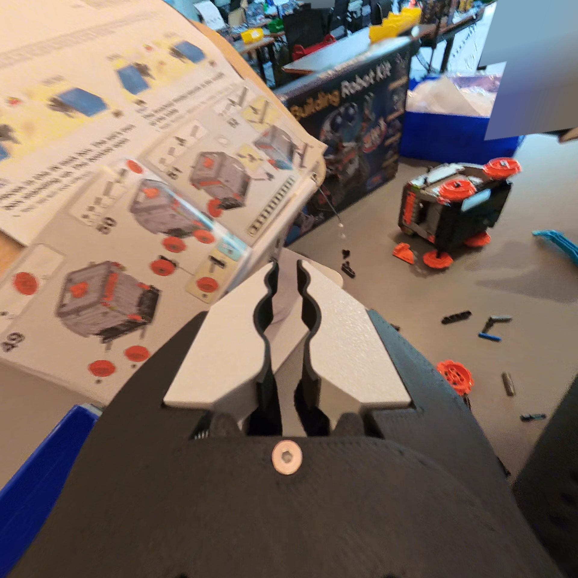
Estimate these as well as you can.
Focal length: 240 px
<question>How far does the camera sit from the spot at [40, 518] (inches)? Leave out the unit.</question>
<answer>9.7</answer>
<question>Let me know how far beyond the spot at [183, 439] the spot at [265, 356] sits along the viewing direction. Measure in inches. Leave out the unit.</question>
<answer>0.8</answer>
<question>For the spot at [139, 147] and the spot at [497, 463], how much farther from the camera is the first (inches)? Leave out the unit.</question>
<answer>6.4</answer>
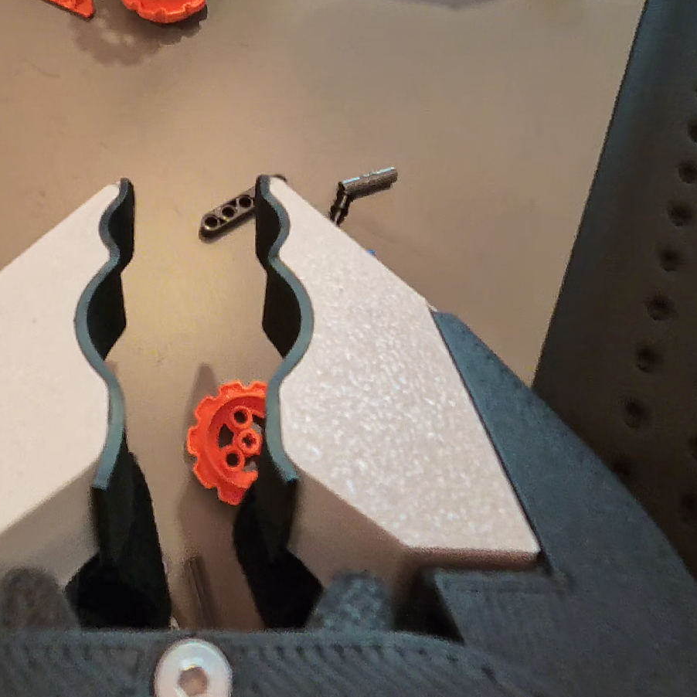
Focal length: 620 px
<question>How far does the camera sit from the spot at [409, 451] (inches)? Leave out the unit.</question>
<answer>3.1</answer>
<question>Let me know how far beyond the spot at [32, 542] the spot at [354, 112] sits along the viewing direction. Measure in inches. Leave out the unit.</question>
<answer>7.9</answer>
